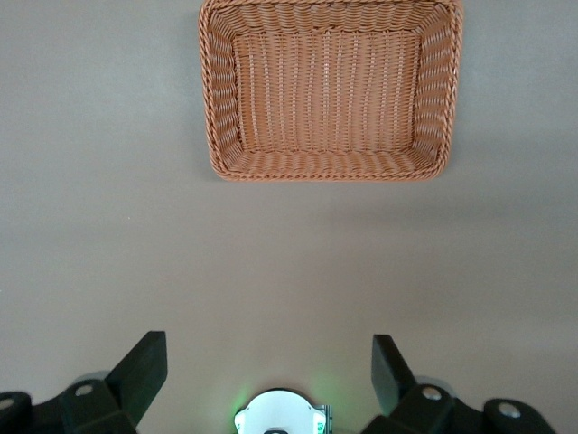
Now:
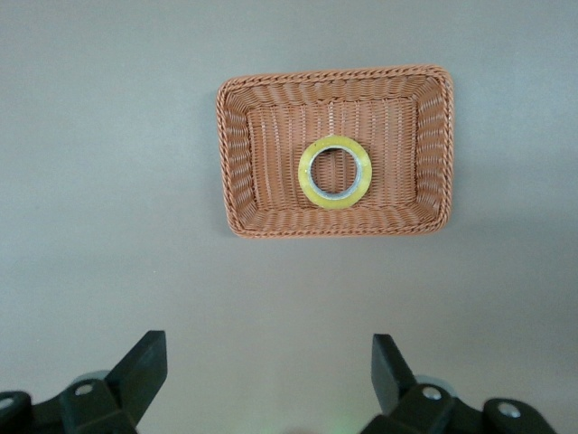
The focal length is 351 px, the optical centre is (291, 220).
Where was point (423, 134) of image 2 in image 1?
[425, 72]
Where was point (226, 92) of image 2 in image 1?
[210, 11]
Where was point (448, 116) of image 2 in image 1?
[455, 50]
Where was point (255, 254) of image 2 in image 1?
[239, 200]
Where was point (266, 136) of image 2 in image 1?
[254, 69]
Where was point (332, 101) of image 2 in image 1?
[329, 30]
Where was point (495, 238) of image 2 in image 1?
[488, 188]
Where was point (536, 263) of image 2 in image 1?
[526, 215]
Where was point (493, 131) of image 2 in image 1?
[497, 73]
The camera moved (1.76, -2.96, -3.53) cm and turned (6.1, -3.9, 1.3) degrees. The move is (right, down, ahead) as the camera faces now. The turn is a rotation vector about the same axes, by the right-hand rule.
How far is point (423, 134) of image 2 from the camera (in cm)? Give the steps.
In image 1: (425, 72)
Lens distortion: small
With the camera's turn undone = (425, 72) rotated by (-6.1, 3.9, -1.3) degrees = (444, 108)
Shift in y = 108 - 134 = -26 px
Pixels from centre = 108 - 220 = -112 px
Depth = (focal length * move down - pixels from centre * move ahead) / shift = (351 * (-2.96) - (-112) * (-3.53)) / (-26) = (-1038.96 - 395.36) / (-26) = -1434.32 / (-26) = 55.2 cm
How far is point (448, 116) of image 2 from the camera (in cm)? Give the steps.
In image 1: (455, 50)
Lens distortion: small
With the camera's turn undone = (455, 50) rotated by (-6.1, 3.9, -1.3) degrees = (473, 85)
Shift in y = 85 - 116 = -31 px
Pixels from centre = 85 - 220 = -135 px
Depth = (focal length * move down - pixels from centre * move ahead) / shift = (351 * (-2.96) - (-135) * (-3.53)) / (-31) = (-1038.96 - 476.55) / (-31) = -1515.51 / (-31) = 48.9 cm
